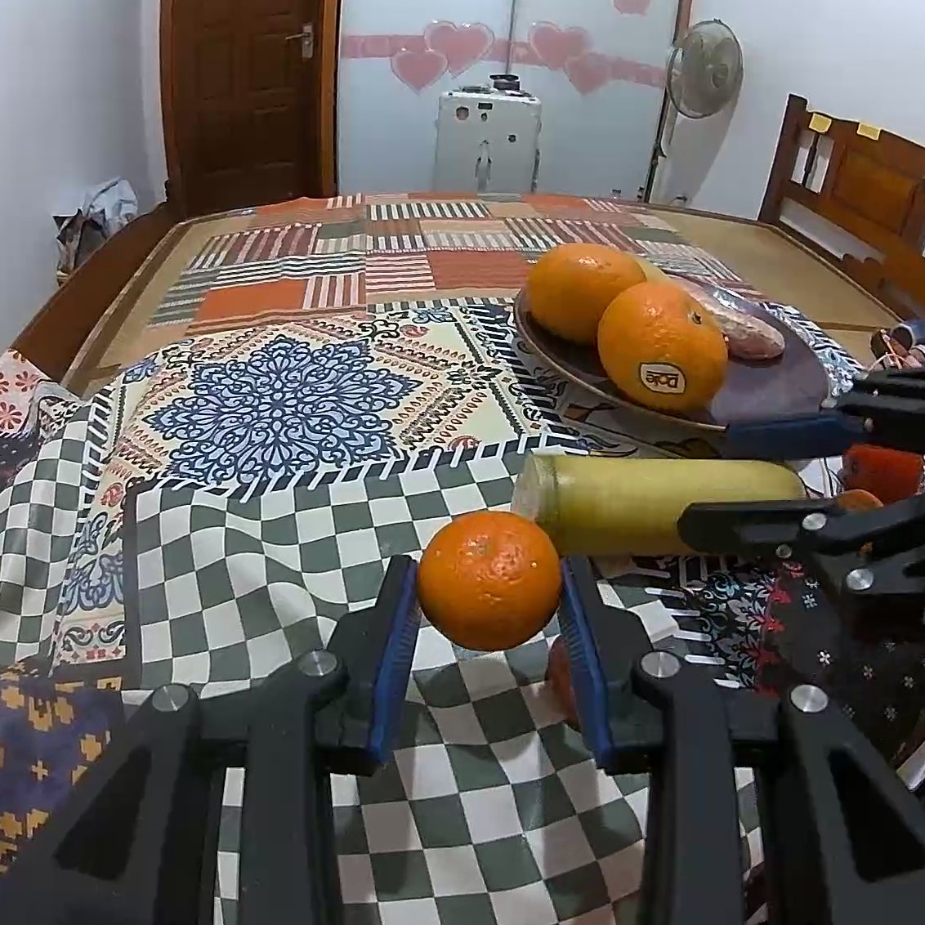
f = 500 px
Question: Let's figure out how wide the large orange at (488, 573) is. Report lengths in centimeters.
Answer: ~3.2 centimeters

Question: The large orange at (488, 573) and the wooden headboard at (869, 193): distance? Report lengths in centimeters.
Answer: ~165.9 centimeters

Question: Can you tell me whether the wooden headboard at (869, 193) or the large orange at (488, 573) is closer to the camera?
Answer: the large orange

